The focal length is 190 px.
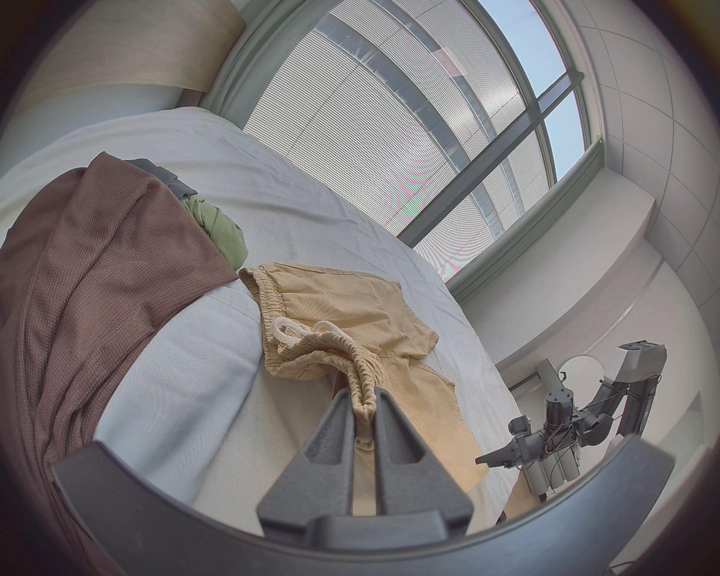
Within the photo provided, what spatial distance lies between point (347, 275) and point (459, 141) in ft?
4.421

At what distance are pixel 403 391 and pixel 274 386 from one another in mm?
215

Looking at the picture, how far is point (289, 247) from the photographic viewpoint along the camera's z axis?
365mm

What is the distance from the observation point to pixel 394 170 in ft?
3.724

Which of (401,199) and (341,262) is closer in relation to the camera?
(341,262)

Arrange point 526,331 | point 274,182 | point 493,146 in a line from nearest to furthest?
point 274,182 → point 493,146 → point 526,331

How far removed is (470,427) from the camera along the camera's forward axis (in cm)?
37.2

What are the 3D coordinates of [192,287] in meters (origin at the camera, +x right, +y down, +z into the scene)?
(-0.155, -0.002, 0.146)

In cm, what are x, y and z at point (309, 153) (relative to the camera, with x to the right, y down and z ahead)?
(-28.8, -77.8, 95.1)

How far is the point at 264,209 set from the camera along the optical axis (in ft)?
1.268

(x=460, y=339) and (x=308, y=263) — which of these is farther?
(x=460, y=339)

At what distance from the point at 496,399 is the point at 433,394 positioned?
1.695ft

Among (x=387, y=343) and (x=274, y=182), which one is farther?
(x=274, y=182)

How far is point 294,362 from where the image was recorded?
0.401 ft

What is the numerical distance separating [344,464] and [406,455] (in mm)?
20

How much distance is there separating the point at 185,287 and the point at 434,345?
52.2 cm

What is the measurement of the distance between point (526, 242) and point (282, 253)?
214.4cm

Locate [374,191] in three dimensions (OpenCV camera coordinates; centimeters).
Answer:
(9.8, -65.6, 121.8)

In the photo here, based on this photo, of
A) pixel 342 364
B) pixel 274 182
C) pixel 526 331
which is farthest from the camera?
pixel 526 331

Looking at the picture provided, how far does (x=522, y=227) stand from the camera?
4.496ft

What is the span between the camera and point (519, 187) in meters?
1.246

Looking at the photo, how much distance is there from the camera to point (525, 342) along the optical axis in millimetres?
1438

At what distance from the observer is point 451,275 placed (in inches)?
71.84
